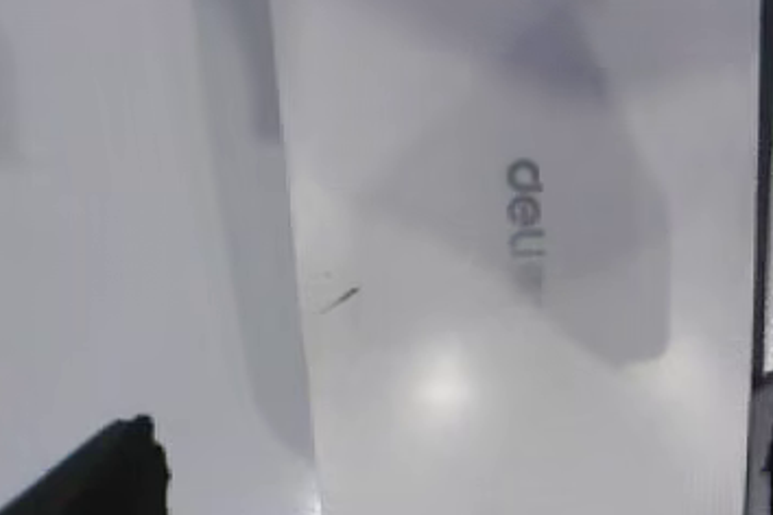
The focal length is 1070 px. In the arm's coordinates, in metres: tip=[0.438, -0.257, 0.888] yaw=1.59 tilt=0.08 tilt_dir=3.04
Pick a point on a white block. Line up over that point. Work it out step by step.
White block: pixel (514, 166)
Spot straight below the gripper: (458, 360)
Error right in the image ≈ 0.008 m
Error up in the image ≈ 0.028 m
Image right, in the arm's axes = (cos(yaw), sin(yaw)) = (cos(1.59), sin(1.59)) = (-0.019, 1.000)
Image up, in the arm's axes = (-sin(yaw), cos(yaw)) = (-1.000, -0.019)
Move = error right · image right + error up · image up = 0.008 · (-0.019, 1.000) + 0.028 · (-1.000, -0.019) = (-0.028, 0.007) m
Target = tip + move = (0.438, -0.257) + (-0.028, 0.007) = (0.410, -0.250) m
Length of the move = √((-0.028)² + 0.007²) = 0.029 m
Lined up before moving (within 0.02 m)? 0.029 ≥ 0.02, so no
